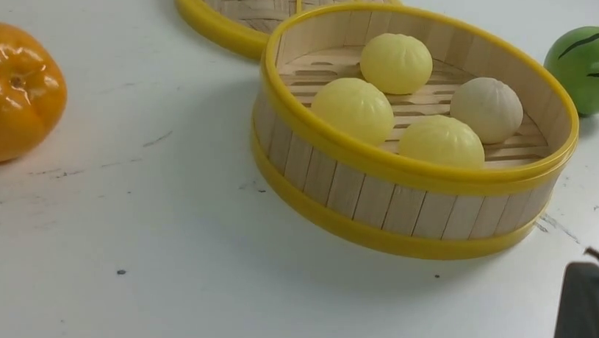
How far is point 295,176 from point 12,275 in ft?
0.52

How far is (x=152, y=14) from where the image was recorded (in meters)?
0.58

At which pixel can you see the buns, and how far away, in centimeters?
(395, 63), 47.7 centimeters

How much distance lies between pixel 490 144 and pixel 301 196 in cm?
14.6

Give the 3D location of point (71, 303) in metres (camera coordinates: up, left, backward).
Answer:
(-0.065, 0.109, -0.335)

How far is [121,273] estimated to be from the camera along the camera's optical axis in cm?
35.4

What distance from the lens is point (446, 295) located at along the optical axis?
14.82 inches

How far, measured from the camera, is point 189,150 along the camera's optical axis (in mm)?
443

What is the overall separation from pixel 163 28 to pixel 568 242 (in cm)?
36.3

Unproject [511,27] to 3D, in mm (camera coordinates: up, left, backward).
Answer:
(152, -228, -695)

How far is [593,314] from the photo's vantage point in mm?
96

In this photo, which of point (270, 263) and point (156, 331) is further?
point (270, 263)

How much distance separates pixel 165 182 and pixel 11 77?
0.10 metres

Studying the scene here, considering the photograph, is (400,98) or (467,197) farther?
(400,98)

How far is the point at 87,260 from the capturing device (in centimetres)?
35.8

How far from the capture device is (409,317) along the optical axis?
360mm

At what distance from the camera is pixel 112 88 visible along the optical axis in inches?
19.03
